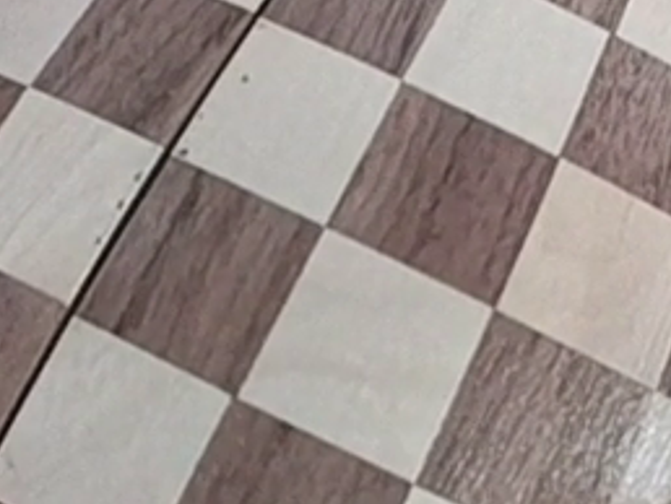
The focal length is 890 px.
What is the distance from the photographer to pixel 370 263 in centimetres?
14.1

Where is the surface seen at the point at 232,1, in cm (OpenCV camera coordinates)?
(-1.8, -4.5, 15.6)

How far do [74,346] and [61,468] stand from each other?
19mm

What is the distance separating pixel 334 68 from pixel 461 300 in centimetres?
4.6

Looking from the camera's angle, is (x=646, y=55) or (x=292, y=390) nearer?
(x=292, y=390)

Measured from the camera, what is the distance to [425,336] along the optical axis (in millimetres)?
137

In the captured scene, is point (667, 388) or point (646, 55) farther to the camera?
point (646, 55)

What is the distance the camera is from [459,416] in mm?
133

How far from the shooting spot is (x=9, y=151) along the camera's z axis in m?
0.14

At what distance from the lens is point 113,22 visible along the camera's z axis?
6.04 inches

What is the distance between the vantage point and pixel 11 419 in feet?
0.42

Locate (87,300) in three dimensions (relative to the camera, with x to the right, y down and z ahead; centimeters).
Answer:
(-3.9, 0.7, 13.5)

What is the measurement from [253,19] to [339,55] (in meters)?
0.02

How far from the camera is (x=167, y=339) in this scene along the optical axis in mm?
134

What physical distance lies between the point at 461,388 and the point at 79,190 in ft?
0.23

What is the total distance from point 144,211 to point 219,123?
0.065 feet

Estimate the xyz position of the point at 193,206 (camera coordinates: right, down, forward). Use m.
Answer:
(-0.023, -0.007, 0.142)

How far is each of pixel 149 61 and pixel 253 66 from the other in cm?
1.8

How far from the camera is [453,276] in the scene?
141 mm

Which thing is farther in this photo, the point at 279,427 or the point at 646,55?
the point at 646,55

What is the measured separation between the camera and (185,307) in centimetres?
13.6
